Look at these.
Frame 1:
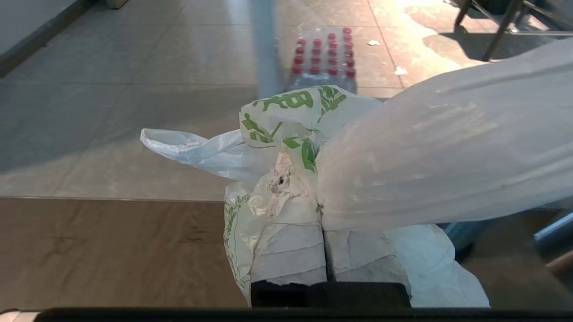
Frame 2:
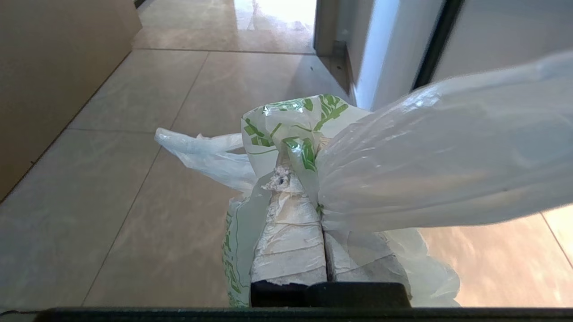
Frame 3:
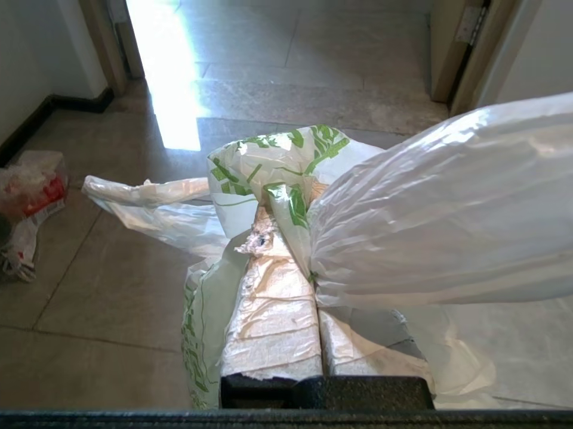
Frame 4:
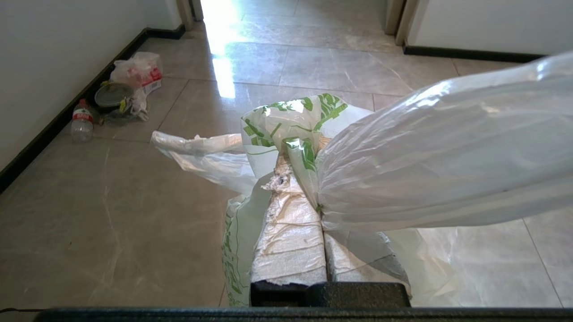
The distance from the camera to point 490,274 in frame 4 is 73 cm.
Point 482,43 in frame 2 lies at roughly 66 cm from the camera.
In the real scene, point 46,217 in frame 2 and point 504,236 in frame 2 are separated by 131 cm, point to point.
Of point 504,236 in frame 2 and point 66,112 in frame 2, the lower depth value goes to point 504,236 in frame 2.
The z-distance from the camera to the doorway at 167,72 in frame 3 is 147 cm.
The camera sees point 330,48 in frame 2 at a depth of 142 cm.
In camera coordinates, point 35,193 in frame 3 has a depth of 92 cm.
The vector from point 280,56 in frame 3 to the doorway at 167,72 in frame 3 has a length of 46 cm.
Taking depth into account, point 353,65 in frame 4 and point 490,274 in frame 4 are 102 cm apart.
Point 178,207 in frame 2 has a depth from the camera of 87 cm.
